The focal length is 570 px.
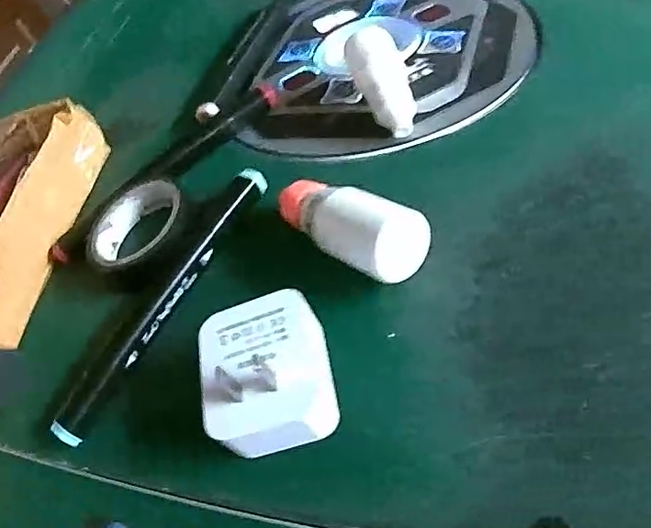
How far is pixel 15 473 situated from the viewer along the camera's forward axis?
0.228 m

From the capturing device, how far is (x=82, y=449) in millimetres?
222

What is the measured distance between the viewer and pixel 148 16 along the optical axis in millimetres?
484

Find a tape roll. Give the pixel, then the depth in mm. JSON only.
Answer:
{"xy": [137, 224], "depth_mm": 294}

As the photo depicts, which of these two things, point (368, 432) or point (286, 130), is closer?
point (368, 432)

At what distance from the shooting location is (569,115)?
0.245 metres

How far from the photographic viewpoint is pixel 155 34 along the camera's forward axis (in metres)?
0.449

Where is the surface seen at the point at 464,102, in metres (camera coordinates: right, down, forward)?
(0.068, -0.083, 0.270)

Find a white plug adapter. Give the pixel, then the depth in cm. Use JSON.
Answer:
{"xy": [265, 375], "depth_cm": 17.9}

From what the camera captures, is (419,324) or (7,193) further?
(7,193)

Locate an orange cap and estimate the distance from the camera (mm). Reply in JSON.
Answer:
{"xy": [296, 200], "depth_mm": 235}

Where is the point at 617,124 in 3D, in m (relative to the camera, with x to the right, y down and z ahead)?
(0.134, -0.070, 0.234)

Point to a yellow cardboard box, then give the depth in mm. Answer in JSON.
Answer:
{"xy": [13, 260], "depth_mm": 271}

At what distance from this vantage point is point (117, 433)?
0.726 feet

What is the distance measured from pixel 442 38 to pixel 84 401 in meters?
0.270

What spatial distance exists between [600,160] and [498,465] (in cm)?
14.1

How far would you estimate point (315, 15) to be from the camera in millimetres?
369

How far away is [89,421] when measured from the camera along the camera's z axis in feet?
0.725

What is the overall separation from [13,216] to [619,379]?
293mm

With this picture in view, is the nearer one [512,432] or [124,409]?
[512,432]

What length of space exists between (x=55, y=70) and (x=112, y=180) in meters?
0.258
